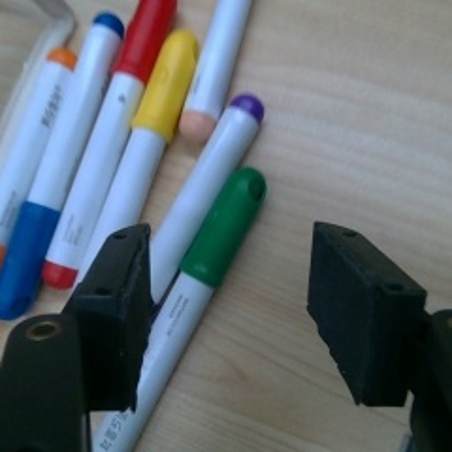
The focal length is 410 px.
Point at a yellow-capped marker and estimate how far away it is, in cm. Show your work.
Pixel: (155, 121)
Edge pixels: (124, 153), (156, 164)
Apparent size = sqrt((156 - 124)^2 + (164 - 153)^2) = 34 px
Real size: about 1.3 cm
Distance = focal length * real size / apparent size = 410 * 1.3 / 34 = 15.7 cm
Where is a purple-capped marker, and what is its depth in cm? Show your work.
Pixel: (234, 130)
Edge pixels: (183, 187), (210, 203)
Apparent size = sqrt((210 - 183)^2 + (203 - 187)^2) = 31 px
Real size: about 1.2 cm
Distance = focal length * real size / apparent size = 410 * 1.2 / 31 = 15.9 cm
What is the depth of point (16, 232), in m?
0.16
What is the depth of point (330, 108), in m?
0.17
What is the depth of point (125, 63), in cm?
17.0
